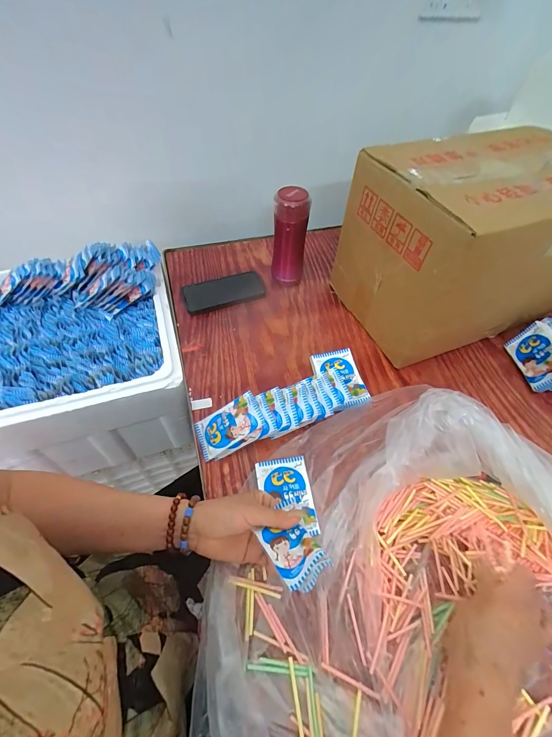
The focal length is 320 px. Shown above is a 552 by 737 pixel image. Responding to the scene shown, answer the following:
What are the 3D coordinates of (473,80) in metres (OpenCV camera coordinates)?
(0.568, -0.833, 0.911)

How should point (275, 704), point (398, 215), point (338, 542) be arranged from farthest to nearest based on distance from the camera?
point (398, 215) > point (338, 542) > point (275, 704)

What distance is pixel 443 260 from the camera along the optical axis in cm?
40.4

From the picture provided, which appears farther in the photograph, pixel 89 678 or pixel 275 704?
pixel 275 704

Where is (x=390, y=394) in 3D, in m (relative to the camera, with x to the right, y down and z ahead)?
(0.164, 0.037, 0.462)

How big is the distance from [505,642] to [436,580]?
0.324ft

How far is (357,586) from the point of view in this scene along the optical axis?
37.7 centimetres

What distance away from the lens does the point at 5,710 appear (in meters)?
0.170

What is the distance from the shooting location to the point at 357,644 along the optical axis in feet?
1.156

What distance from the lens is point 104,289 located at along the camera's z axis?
63.4 cm

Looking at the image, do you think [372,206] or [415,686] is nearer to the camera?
[415,686]

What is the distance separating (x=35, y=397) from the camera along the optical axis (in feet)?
1.727

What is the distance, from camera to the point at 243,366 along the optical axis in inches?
22.52

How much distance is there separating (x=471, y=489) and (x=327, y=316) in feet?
1.247

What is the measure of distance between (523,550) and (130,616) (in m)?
0.461

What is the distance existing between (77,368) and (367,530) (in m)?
0.532

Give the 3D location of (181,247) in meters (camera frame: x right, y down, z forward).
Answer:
(-0.233, -0.297, 0.778)

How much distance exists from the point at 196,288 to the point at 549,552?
69.1cm

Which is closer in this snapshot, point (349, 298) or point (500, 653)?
point (500, 653)

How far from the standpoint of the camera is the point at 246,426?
1.536ft

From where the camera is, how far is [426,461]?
1.306 feet

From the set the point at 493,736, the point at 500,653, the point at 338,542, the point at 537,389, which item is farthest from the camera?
the point at 537,389

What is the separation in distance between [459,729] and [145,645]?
29.8 cm
